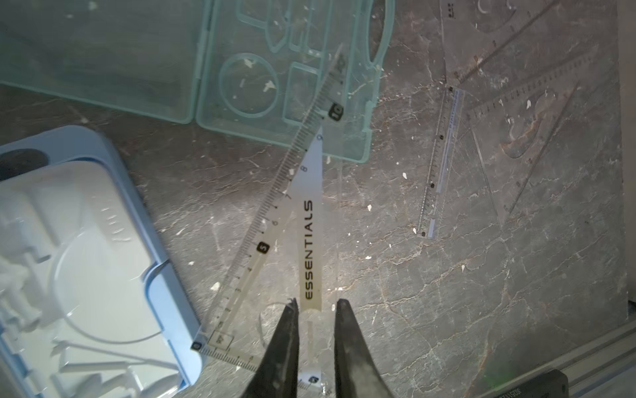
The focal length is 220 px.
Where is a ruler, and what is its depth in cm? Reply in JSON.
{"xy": [449, 119], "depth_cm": 24.6}
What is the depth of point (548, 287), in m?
0.294
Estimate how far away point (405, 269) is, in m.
0.238
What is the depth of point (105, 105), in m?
0.166
